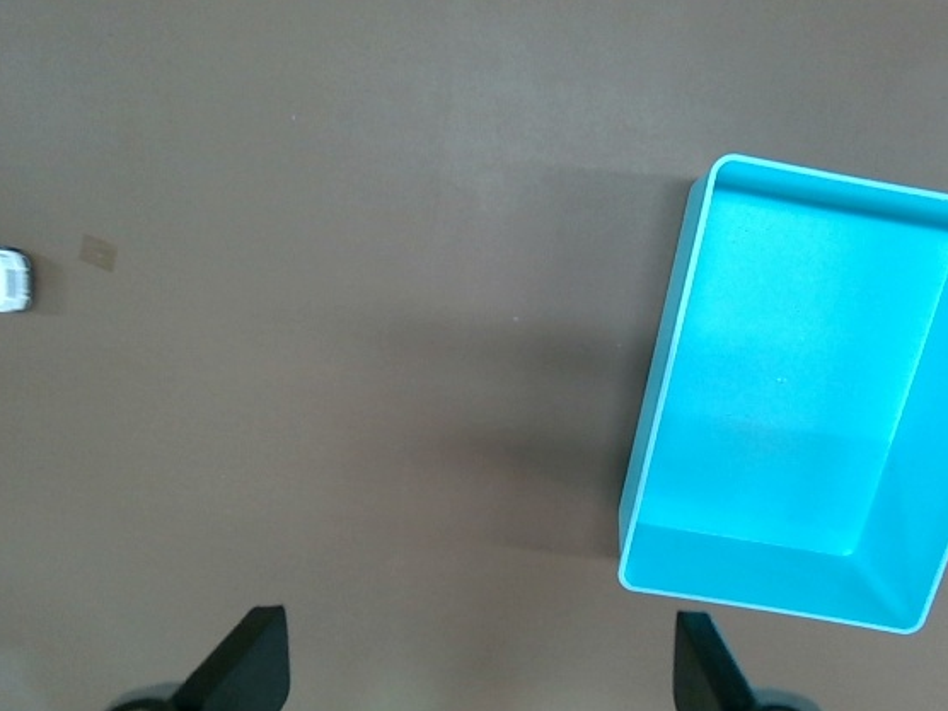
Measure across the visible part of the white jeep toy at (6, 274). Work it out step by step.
Actual size ≈ 5.1 cm
Edges: (6, 249), (6, 312)
Apparent size = 312 - 249 = 63 px
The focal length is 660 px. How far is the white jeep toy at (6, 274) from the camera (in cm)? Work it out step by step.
Distance = focal length * actual size / apparent size = 660 * 5.1 / 63 = 53.4 cm
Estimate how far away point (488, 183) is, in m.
0.52
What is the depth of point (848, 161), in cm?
51.2
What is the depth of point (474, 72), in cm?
50.3
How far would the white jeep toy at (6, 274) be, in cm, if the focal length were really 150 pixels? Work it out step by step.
Distance = focal length * actual size / apparent size = 150 * 5.1 / 63 = 12.1 cm
